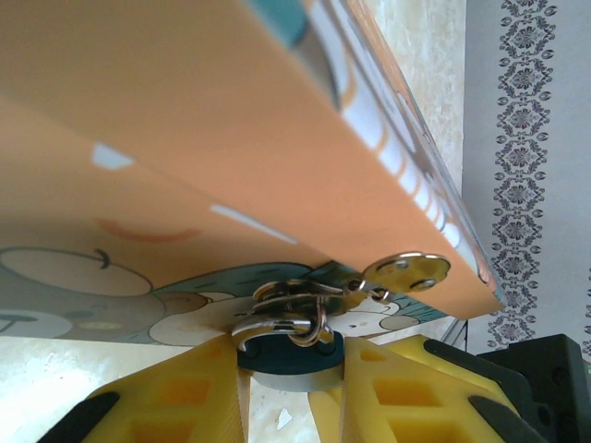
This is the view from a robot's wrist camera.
lens-to-point x=27, y=388 distance:
12 cm.
camera depth of point x=522, y=133:
57 cm.
range to point x=43, y=296:
6 cm.
shallower of point x=268, y=319 and point x=452, y=20:
Point x=268, y=319.
point x=559, y=143 vs point x=361, y=356 nearer:
Point x=361, y=356.
estimated 3D distance, point x=43, y=296 to point x=27, y=388:
8 cm.
